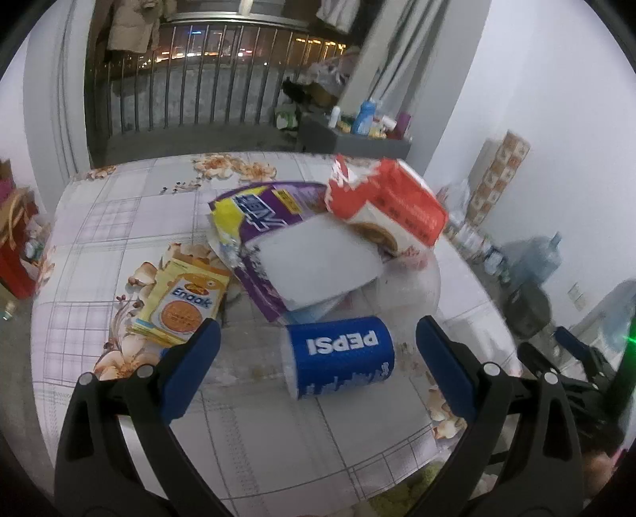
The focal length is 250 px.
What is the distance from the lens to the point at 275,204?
26.8 centimetres

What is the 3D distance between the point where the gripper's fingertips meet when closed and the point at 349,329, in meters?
0.06

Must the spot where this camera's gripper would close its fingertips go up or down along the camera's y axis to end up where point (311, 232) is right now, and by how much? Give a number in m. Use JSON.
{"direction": "up", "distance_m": 0.057}

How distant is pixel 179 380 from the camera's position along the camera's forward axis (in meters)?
0.07

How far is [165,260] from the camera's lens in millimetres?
253

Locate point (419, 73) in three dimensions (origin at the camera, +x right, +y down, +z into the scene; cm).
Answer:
(63.7, -115.2, 113.8)

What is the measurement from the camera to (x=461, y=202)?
1.45 m

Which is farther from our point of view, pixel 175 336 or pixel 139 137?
pixel 139 137

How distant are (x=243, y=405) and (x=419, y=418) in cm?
17.0

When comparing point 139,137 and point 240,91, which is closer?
point 139,137

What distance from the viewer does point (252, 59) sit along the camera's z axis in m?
1.60

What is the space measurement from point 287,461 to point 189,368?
0.14 meters

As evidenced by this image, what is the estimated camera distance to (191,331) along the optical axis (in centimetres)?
19.5

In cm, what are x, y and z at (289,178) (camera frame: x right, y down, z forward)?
(-5.8, -14.3, 44.1)

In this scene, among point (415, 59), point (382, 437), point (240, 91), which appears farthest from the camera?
point (240, 91)

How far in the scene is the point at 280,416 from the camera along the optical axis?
0.17 meters

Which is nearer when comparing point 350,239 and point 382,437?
point 382,437

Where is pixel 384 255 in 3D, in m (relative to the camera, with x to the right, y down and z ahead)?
(0.078, 0.000, 0.288)

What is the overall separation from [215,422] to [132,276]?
0.19 metres

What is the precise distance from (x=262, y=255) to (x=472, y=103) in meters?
1.55

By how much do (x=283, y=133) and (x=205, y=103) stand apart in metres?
0.82

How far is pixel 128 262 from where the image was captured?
23.3cm

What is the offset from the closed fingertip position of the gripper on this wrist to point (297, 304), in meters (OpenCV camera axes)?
(-0.018, 0.007, 0.073)

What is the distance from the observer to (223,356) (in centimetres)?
19.8

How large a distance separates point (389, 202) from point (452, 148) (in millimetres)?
1404

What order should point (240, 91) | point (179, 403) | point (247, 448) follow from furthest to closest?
point (240, 91) → point (247, 448) → point (179, 403)

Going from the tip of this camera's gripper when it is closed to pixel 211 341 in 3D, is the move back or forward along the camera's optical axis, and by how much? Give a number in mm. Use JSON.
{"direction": "back", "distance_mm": 36}
